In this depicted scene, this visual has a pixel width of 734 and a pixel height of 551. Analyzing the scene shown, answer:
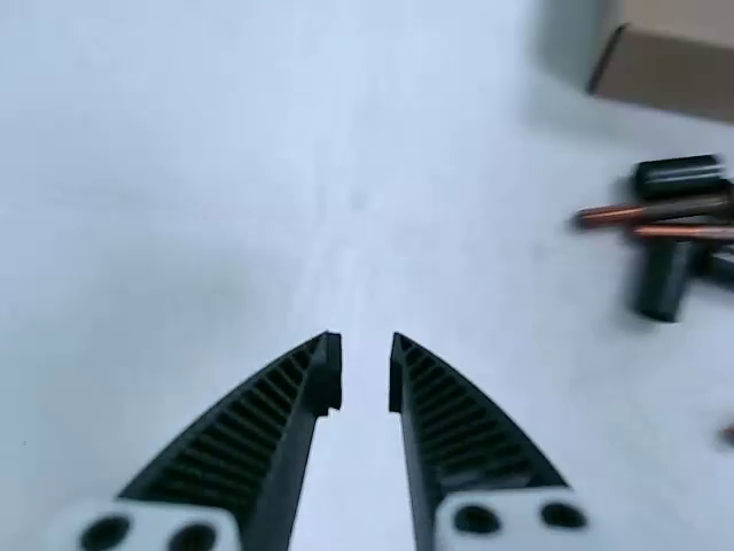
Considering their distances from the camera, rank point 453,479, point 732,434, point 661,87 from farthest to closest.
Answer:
1. point 661,87
2. point 732,434
3. point 453,479

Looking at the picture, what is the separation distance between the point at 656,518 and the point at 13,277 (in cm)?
31.5

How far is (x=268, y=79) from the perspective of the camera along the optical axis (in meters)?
0.284

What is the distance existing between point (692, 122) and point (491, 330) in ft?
0.466

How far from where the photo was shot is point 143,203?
270 millimetres

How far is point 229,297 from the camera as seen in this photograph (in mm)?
250

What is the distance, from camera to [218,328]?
0.246 metres

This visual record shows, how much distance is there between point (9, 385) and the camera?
0.818 feet

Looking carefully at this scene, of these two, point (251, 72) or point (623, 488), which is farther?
point (251, 72)

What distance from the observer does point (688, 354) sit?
0.218m

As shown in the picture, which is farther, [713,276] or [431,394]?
[713,276]

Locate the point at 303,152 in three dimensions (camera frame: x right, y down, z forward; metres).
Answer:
(-0.033, -0.064, 0.268)

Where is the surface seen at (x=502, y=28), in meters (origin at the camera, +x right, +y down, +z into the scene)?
(0.072, -0.132, 0.278)

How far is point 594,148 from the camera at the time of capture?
251mm

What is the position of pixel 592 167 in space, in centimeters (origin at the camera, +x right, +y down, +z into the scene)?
(10.7, -5.2, 24.9)

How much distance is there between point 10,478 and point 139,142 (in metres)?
0.175

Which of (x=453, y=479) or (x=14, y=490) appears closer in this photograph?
(x=453, y=479)

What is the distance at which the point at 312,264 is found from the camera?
250 mm

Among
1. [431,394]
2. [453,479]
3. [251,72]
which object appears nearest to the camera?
[453,479]

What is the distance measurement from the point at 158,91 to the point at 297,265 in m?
0.134

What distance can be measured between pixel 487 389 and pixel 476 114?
0.451 feet

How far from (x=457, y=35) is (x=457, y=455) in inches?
9.89

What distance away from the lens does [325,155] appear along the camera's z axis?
26.6cm
